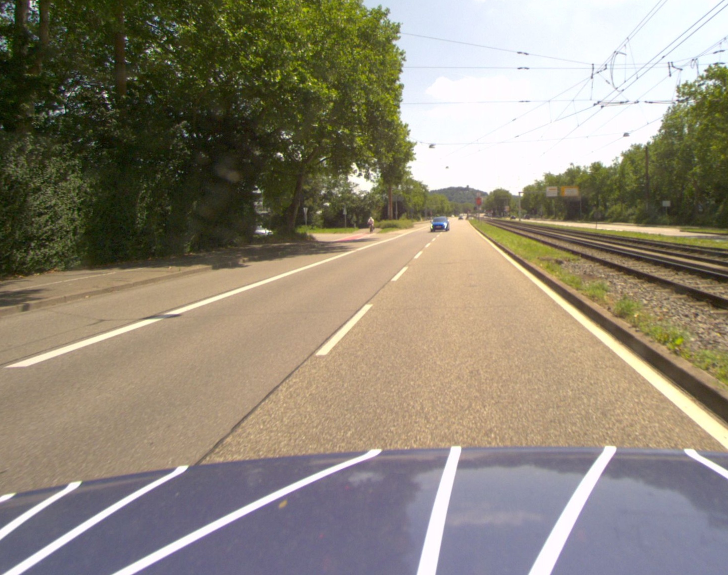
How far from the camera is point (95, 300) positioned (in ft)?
39.7

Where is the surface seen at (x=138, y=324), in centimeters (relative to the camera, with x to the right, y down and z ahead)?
(-370, 55, 901)

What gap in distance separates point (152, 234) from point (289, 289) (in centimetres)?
945

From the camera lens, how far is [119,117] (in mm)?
19091

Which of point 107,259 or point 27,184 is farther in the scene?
point 107,259

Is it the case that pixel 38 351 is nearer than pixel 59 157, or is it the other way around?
pixel 38 351

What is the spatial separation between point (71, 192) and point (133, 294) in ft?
17.3

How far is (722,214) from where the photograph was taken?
46.3 metres

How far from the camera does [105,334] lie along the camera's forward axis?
27.8 ft

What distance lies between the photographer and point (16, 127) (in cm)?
1449

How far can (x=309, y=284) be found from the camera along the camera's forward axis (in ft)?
41.3

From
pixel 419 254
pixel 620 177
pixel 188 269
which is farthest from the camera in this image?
pixel 620 177

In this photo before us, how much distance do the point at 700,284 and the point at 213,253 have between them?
19990mm

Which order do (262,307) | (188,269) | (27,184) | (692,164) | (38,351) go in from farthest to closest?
(692,164) > (188,269) > (27,184) > (262,307) > (38,351)

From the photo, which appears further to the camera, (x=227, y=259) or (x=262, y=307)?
(x=227, y=259)

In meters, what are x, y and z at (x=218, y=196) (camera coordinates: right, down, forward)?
(-6.83, -4.60, 23.96)

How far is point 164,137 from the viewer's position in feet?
60.0

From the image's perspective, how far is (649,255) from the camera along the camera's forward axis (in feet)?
51.7

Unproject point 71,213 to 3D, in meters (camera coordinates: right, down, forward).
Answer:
(-8.56, -2.42, 15.82)

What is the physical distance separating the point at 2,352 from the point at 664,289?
10990 mm

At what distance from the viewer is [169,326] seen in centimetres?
861

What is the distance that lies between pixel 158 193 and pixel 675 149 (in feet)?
207

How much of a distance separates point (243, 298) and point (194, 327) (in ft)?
8.57
